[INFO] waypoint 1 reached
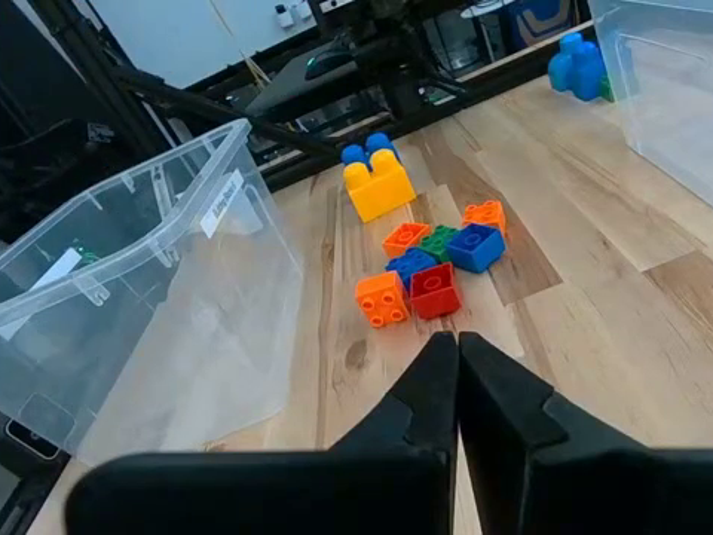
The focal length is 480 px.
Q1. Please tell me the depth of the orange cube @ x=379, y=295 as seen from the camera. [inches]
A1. Depth: 13.7 in.

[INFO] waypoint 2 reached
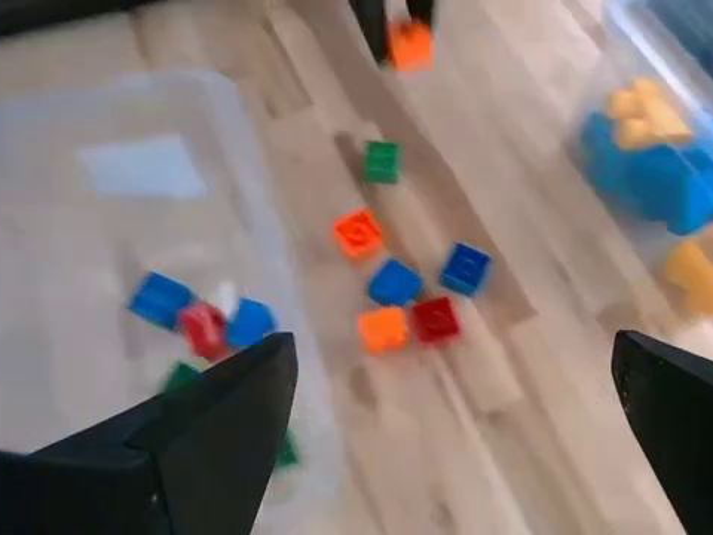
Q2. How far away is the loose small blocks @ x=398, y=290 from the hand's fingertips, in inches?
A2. I estimate 10.4 in.

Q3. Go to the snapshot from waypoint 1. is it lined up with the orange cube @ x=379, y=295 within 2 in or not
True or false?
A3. False

